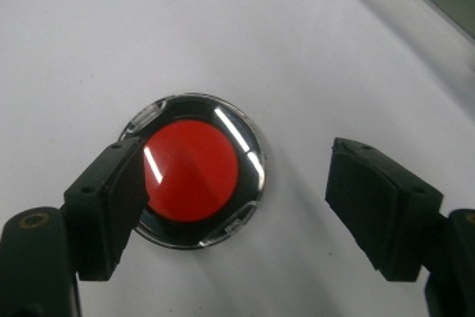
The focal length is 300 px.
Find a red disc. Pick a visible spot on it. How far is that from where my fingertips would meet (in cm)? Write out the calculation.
Where the fingertips would meet: at (236, 168), depth ≈ 11.2 cm
Red disc: at (190, 154), depth ≈ 12.0 cm
Ahead = object depth - fingertip depth = 12.0 - 11.2 = 0.8 cm
Right of the fingertips ≈ -1.8 cm
Down from the fingertips ≈ -0.5 cm
Total distance = √(ahead² + right² + down²) = √(0.8² + (-1.8)² + (-0.5)²) = 2.0 cm
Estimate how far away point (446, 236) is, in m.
0.06
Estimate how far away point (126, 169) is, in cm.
8.1
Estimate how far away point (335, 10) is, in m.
0.14
